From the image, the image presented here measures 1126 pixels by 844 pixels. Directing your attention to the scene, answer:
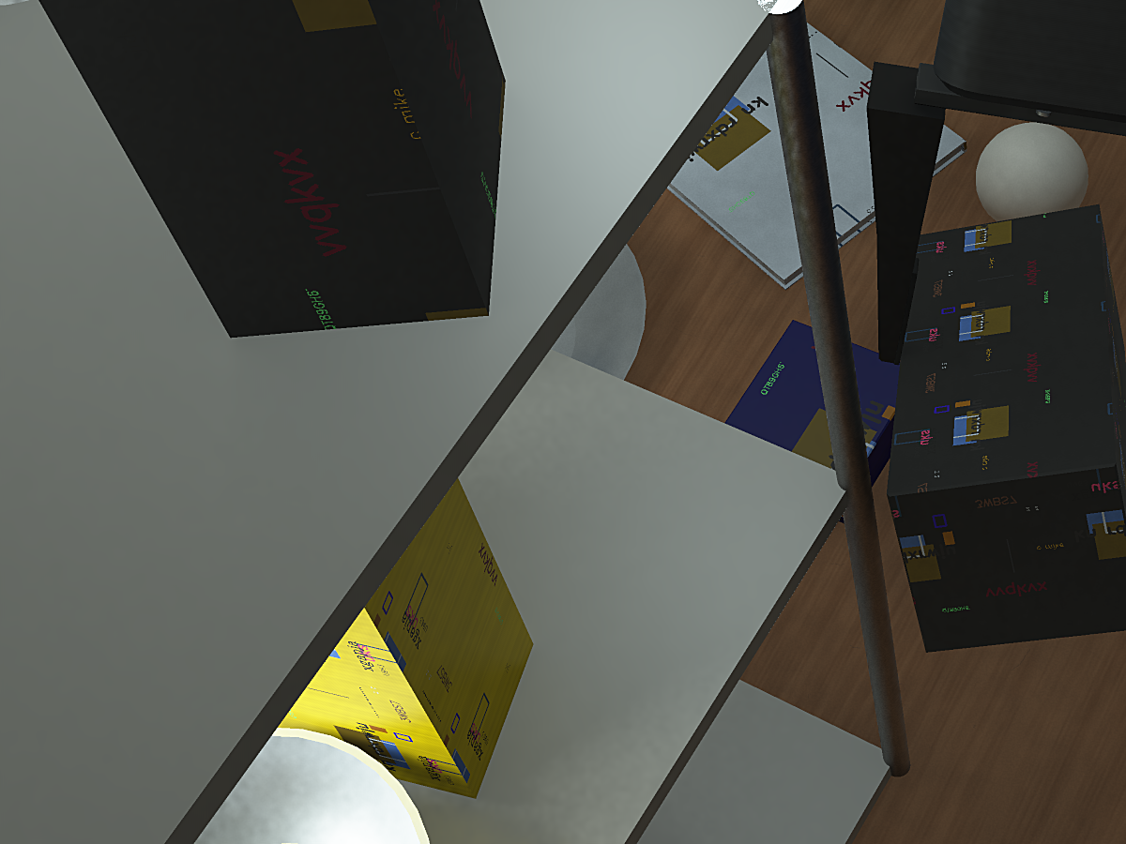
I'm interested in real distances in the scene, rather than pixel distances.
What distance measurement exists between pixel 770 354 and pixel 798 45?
500mm

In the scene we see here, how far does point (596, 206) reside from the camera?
1.671ft

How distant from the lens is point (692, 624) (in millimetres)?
713

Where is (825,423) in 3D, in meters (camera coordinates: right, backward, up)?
(0.128, -1.009, -0.001)

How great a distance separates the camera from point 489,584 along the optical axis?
66.9 centimetres

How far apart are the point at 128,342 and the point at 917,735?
53.1 centimetres

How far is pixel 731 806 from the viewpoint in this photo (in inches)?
36.66

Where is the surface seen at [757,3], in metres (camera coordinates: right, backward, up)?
(0.050, -0.536, 0.108)

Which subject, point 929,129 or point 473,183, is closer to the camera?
point 473,183

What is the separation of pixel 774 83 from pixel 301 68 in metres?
0.17

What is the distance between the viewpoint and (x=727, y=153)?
3.742ft

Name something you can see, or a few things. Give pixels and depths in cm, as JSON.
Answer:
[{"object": "box", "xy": [1012, 434], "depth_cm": 70.1}]

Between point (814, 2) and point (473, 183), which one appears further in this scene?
point (814, 2)

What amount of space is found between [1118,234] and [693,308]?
0.22 m

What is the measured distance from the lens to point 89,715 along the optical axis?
18.04 inches

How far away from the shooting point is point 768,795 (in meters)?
0.93

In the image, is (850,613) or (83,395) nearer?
(83,395)

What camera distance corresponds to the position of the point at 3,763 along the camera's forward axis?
456 millimetres
